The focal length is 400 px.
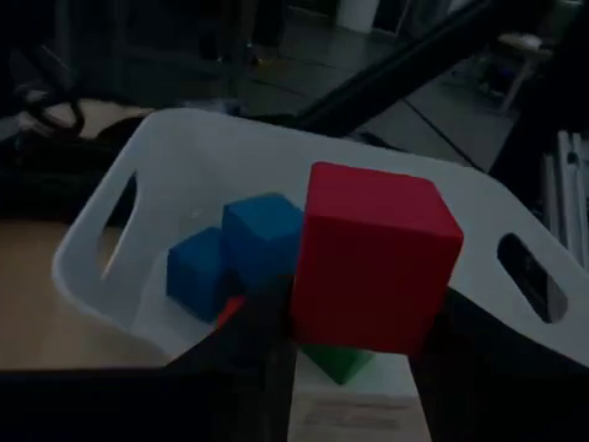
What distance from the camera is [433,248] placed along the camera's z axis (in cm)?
7.3

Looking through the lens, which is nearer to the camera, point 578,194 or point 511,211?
point 511,211

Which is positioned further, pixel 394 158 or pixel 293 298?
pixel 394 158

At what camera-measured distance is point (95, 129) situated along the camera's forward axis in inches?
12.82

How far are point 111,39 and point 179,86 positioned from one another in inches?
16.19

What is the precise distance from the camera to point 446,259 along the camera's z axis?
7.3cm

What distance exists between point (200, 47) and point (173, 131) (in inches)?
93.94

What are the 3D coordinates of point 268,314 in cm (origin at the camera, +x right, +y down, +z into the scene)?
(-0.5, 1.8, 7.7)

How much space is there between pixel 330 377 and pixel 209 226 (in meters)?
0.103

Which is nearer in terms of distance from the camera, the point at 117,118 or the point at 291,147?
the point at 291,147

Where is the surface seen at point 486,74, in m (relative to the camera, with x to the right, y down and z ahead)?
(2.278, -1.737, 4.560)

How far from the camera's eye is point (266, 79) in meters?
2.760

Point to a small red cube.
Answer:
[374, 258]

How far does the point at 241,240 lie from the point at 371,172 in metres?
0.094

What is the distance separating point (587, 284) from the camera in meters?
0.162

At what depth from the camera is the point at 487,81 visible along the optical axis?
4.553 metres

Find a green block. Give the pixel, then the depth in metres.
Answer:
(335,362), 0.183 metres

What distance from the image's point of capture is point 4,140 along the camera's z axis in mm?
232

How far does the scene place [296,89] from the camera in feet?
8.926
